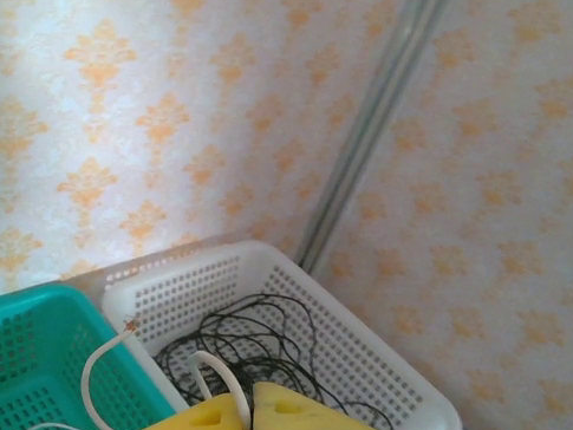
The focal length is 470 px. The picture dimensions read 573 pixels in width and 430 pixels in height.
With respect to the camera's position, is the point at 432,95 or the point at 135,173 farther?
the point at 432,95

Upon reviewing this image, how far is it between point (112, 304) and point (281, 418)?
446 millimetres

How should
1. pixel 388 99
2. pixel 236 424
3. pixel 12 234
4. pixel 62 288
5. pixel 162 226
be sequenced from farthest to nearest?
pixel 388 99 > pixel 162 226 > pixel 62 288 > pixel 12 234 > pixel 236 424

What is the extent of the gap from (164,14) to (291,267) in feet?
1.16

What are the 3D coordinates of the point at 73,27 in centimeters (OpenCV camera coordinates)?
(-15.9, -14.0, 34.2)

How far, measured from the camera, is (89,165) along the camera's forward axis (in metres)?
0.42

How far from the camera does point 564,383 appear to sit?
603 mm

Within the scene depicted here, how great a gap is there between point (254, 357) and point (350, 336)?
0.411 feet

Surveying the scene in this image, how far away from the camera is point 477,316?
662 millimetres

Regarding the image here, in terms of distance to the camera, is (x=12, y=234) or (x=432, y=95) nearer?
(x=12, y=234)

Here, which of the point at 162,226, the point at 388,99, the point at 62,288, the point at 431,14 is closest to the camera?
the point at 62,288

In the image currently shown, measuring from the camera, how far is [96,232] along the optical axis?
47.5 centimetres

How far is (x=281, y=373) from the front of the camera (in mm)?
590

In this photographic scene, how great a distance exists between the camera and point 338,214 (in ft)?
2.54

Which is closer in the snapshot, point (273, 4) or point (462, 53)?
point (273, 4)

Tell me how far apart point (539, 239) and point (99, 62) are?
1.756ft

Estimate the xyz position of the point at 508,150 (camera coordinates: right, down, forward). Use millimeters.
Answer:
(273, -79, 599)

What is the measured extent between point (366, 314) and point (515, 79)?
41.6 centimetres

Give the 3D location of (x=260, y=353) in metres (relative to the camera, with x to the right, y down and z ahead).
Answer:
(-0.035, 0.185, 0.608)

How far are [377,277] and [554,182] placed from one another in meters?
0.29

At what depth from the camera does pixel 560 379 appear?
0.60 metres

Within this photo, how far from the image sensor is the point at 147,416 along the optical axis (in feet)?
1.31

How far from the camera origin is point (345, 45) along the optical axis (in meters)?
0.58
